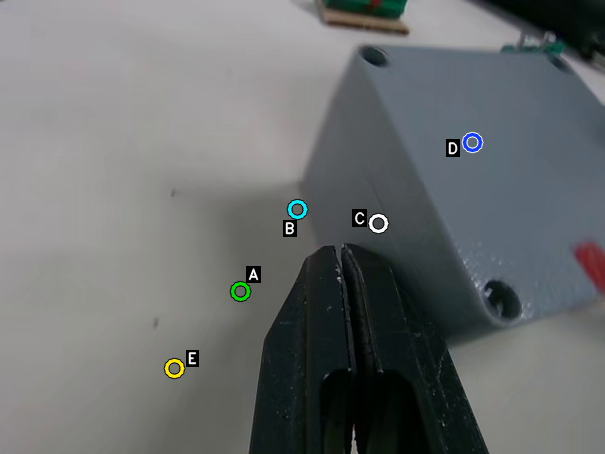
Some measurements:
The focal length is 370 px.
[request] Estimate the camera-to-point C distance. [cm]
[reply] 8.8
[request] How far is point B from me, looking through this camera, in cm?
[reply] 12.8
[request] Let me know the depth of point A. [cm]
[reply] 10.9
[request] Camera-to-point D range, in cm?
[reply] 8.4
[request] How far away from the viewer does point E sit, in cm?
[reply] 9.4
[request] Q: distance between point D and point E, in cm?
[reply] 9.1
